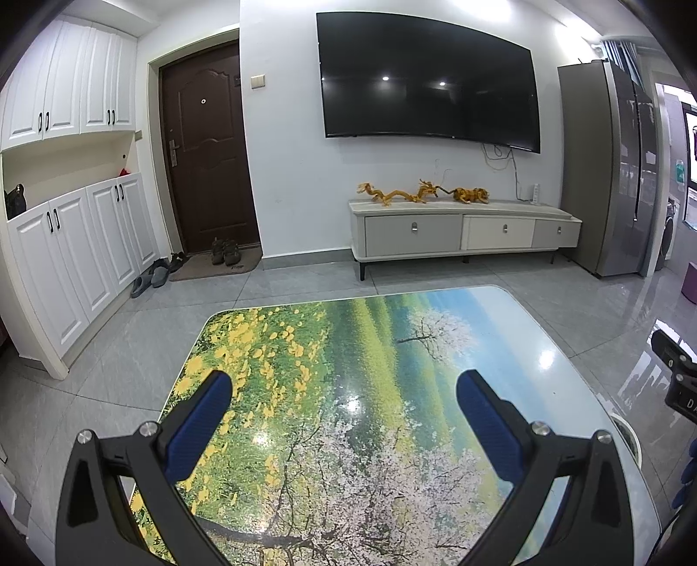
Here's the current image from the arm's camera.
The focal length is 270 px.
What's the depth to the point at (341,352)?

Around 1.2 feet

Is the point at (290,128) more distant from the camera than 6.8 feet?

No

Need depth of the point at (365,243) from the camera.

Around 4.8 feet

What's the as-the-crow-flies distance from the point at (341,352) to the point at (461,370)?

Around 0.6 feet

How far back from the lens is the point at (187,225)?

Around 7.2 feet

